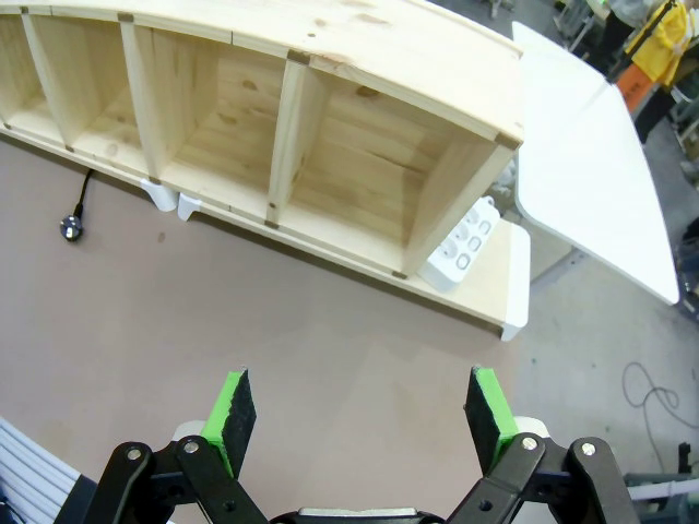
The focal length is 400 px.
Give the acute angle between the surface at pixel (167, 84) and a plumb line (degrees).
0°
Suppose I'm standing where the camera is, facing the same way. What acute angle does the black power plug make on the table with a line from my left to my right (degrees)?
82°
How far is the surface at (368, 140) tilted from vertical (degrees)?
2°
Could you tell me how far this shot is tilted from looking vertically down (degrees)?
31°
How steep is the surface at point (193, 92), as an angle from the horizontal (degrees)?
90°
